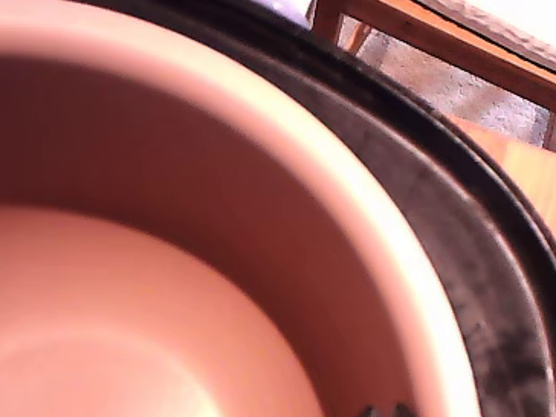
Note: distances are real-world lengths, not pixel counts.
Euclidean distance the spot at pixel <433, 164> to the spot at pixel <173, 286>: 0.070 m.
lens-to-spot at pixel <460, 174> distance: 0.155 m.
the spot at pixel <283, 64> to the spot at pixel <69, 330> dist: 0.082 m.
distance camera to the spot at pixel <234, 344>: 0.171 m.
the spot at pixel <492, 297> compared to the spot at pixel <173, 286>, nearer: The spot at pixel <492, 297>.
camera depth of the spot at pixel <283, 64>: 0.165 m.
